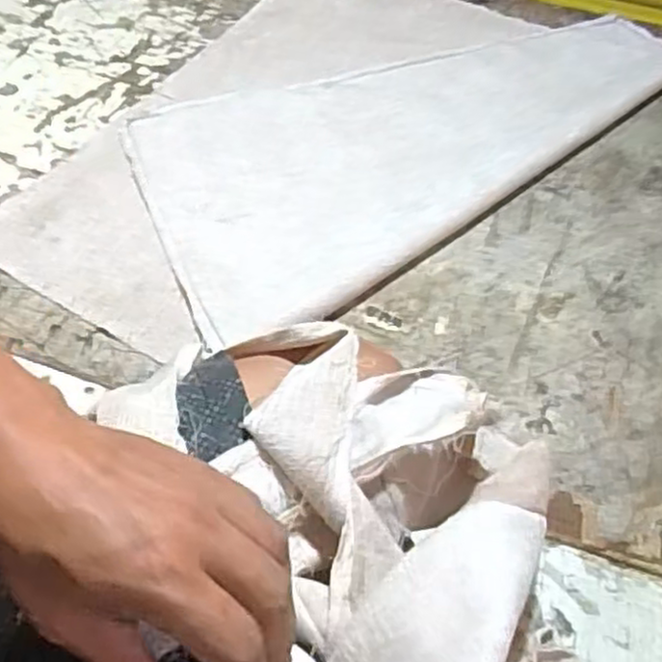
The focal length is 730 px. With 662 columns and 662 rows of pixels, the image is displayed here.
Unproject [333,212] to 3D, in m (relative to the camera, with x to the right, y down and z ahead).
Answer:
(0.003, -0.123, 0.751)

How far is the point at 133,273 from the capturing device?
2.280 ft

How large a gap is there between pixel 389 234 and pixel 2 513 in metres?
0.506

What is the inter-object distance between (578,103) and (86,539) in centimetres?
79.3

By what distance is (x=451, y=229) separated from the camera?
0.737m

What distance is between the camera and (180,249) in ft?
2.351

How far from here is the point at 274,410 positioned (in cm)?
42.5

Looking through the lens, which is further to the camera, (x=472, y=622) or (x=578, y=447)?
(x=578, y=447)

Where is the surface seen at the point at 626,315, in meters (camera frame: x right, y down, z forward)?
(0.278, -0.015, 0.703)

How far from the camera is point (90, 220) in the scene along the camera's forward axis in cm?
72.7

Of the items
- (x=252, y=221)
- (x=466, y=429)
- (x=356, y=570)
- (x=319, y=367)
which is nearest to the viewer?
(x=356, y=570)

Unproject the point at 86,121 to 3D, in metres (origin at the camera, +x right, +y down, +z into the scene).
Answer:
(-0.287, -0.245, 0.826)

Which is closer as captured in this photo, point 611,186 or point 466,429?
point 466,429

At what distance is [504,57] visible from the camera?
3.086ft

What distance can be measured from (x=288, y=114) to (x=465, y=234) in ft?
0.853

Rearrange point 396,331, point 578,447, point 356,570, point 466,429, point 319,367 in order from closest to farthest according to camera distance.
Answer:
point 356,570, point 319,367, point 466,429, point 578,447, point 396,331

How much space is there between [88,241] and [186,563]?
506 millimetres

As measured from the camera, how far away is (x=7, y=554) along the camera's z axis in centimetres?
27.7

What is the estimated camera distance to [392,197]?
2.492 ft

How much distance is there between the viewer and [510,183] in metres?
0.783

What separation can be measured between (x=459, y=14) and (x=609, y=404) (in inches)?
24.81

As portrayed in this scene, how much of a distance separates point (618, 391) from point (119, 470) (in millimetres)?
486

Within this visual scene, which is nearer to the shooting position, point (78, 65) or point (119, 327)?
point (119, 327)
